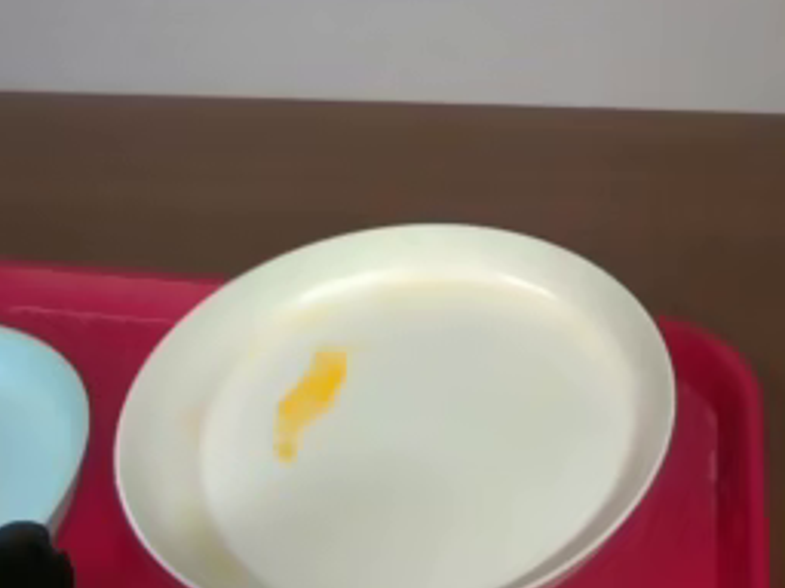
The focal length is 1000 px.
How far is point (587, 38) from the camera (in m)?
0.610
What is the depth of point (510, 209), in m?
0.518
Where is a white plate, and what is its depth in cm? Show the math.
Pixel: (390, 519)
Opposite edges: (121, 430), (670, 430)
Size in the image = 670 - 121 = 549 px
Real size ~ 18.7 cm
Distance from the camera = focal length * real size / size in the image = 1000 * 18.7 / 549 = 34.1 cm
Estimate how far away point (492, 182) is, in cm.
54.3
